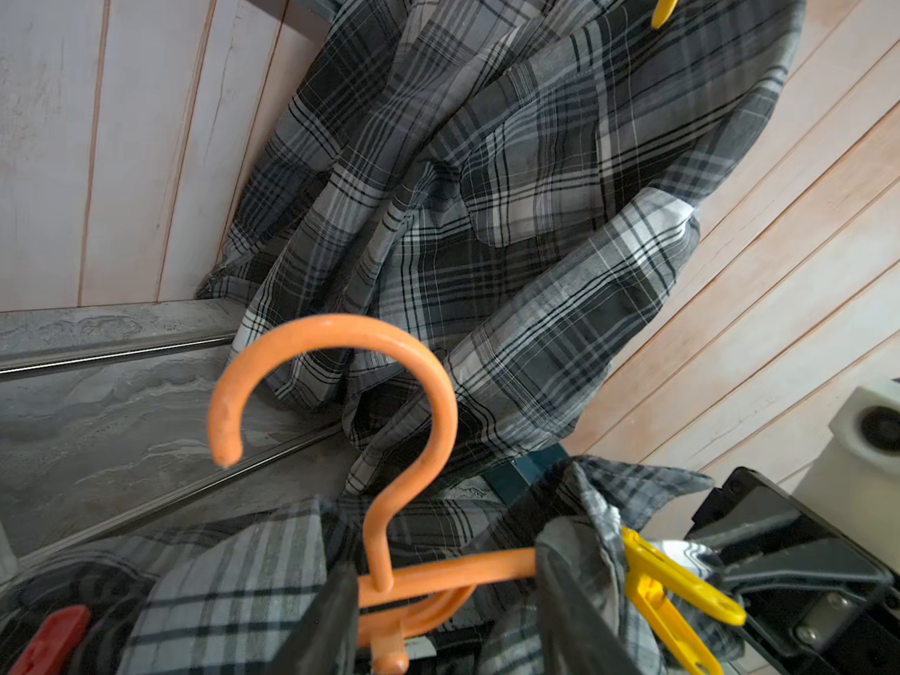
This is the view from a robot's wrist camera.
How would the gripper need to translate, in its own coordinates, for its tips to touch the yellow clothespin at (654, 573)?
73 mm right; 40 mm down; 28 mm forward

